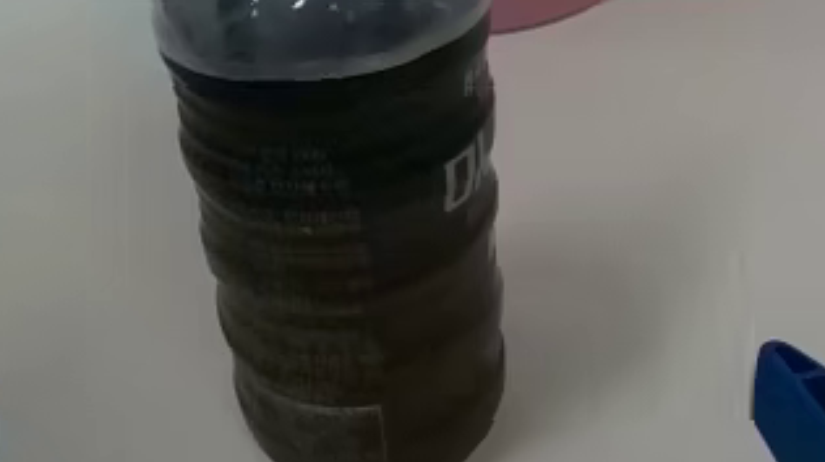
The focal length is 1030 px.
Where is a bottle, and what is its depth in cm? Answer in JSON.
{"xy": [332, 90], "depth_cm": 18.4}
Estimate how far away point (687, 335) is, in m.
0.28
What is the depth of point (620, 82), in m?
0.40
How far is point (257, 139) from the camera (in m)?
0.19
